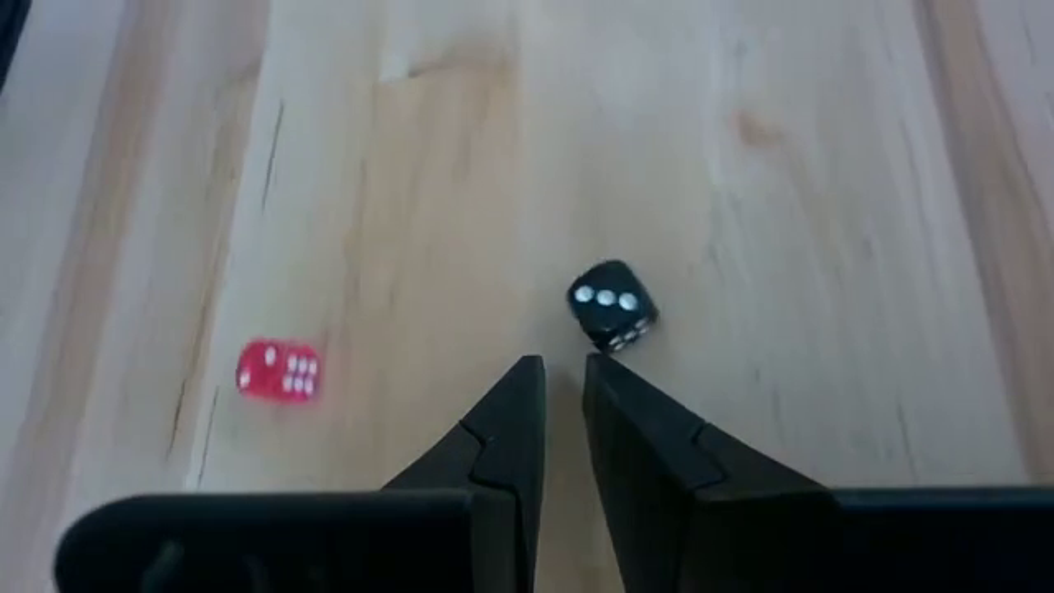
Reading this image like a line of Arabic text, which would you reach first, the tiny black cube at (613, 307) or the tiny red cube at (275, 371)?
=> the tiny black cube
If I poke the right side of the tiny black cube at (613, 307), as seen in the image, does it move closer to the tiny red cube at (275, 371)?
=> yes
